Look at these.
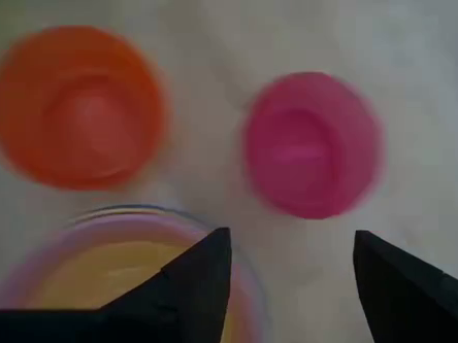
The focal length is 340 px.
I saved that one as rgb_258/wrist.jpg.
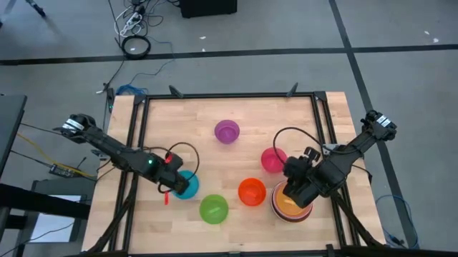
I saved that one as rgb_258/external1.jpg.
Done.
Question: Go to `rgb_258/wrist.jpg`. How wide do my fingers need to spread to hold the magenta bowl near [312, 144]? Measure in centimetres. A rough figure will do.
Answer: 12 cm.

